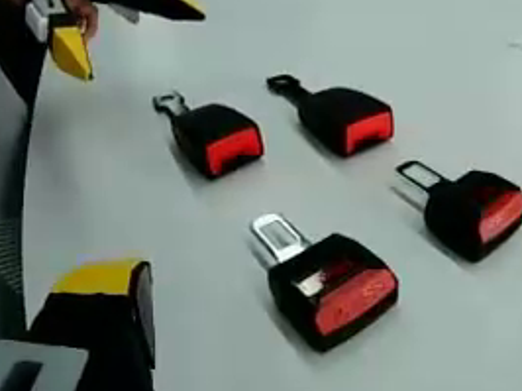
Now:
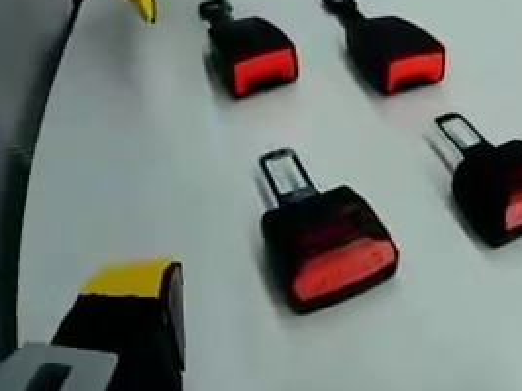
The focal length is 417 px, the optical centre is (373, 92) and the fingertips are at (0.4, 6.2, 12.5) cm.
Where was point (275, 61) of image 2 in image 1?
[242, 140]
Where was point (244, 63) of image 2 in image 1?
[214, 145]
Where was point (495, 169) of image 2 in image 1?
[460, 197]
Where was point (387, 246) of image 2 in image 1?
[387, 275]
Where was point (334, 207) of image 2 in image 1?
[332, 251]
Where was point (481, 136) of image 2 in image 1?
[440, 175]
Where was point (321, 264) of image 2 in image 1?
[333, 302]
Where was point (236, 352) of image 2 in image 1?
out of view
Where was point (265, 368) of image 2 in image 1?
out of view
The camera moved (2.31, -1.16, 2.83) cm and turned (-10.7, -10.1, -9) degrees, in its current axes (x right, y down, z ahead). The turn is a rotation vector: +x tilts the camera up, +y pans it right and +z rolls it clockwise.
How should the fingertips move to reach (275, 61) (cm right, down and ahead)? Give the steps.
Match in image 1: (242, 140)
Lens distortion: too large to triangulate
Estimated depth: about 27.6 cm
Right of the camera = (x - centre x) * depth / focal length = (275 - 373) * 27.6 / 417 = -6.5 cm
Down from the camera = (y - centre y) * depth / focal length = (61 - 92) * 27.6 / 417 = -2.1 cm
From the fingertips = (right, down, depth) - fingertips = (-6.5, -2.1, 27.6) - (0.4, 6.2, 12.5) = (-6.9, -8.3, 15.1) cm
Between the fingers? no
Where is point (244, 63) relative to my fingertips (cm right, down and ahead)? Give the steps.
Match in image 1: (214, 145)
Lens distortion: too large to triangulate
Estimated depth: about 26.5 cm
Right of the camera: about -8.5 cm
Down from the camera: about -1.9 cm
From the fingertips = (right, down, depth) - fingertips = (-8.5, -1.9, 26.5) - (0.4, 6.2, 12.5) = (-8.9, -8.1, 14.0) cm
Between the fingers? no
